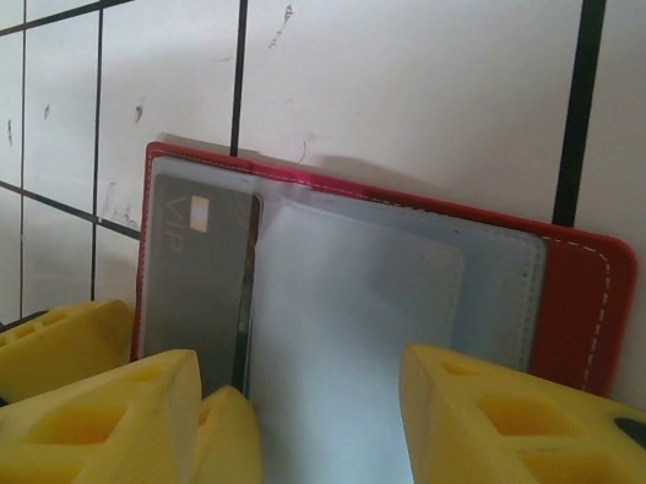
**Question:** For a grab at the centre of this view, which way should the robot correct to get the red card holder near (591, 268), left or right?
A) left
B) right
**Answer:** B

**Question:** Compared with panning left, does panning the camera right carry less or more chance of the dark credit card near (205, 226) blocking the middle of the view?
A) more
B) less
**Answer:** B

